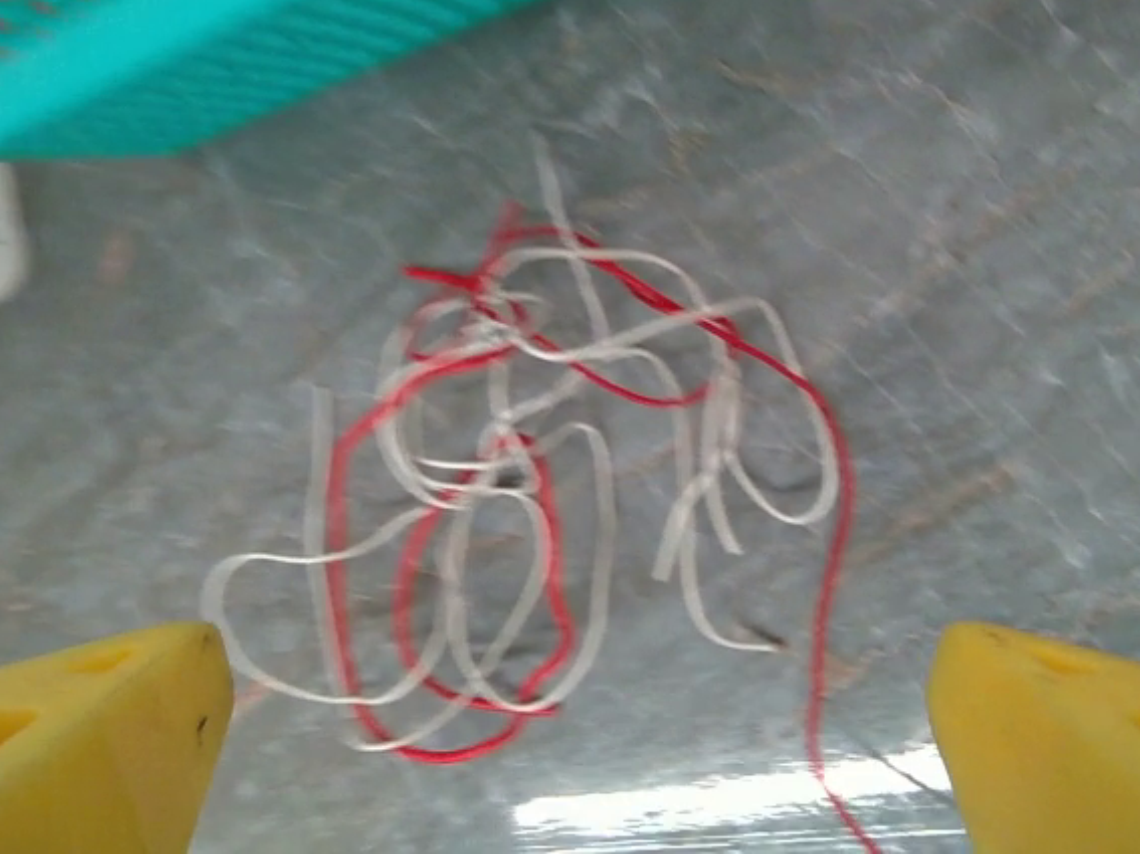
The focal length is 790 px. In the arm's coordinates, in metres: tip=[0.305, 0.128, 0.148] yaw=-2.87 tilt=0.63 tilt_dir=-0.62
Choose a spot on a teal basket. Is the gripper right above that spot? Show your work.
Teal basket: pixel (105, 21)
Going straight down, the gripper lands at: (774, 507)
Error right in the image ≈ -0.104 m
Error up in the image ≈ 0.103 m
Image right, in the arm's axes = (cos(yaw), sin(yaw)) = (cos(-2.87), sin(-2.87)) = (-0.963, -0.268)
Image up, in the arm's axes = (-sin(yaw), cos(yaw)) = (0.268, -0.963)
Move = error right × image right + error up × image up = -0.104 × (-0.963, -0.268) + 0.103 × (0.268, -0.963) = (0.128, -0.071) m
Target = tip + move = (0.305, 0.128) + (0.128, -0.071) = (0.433, 0.057) m
Distance to move = √(0.128² + (-0.071)²) = 0.146 m
Lined up (within 0.02 m)? 0.146 ≥ 0.02, so no
